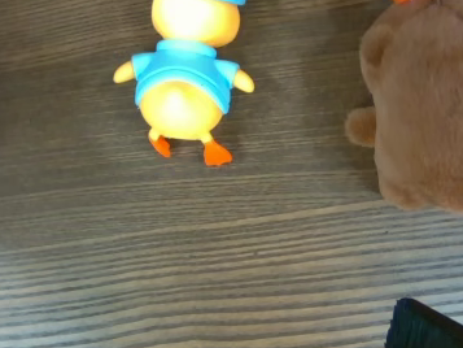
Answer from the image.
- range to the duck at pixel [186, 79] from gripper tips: 144 millimetres
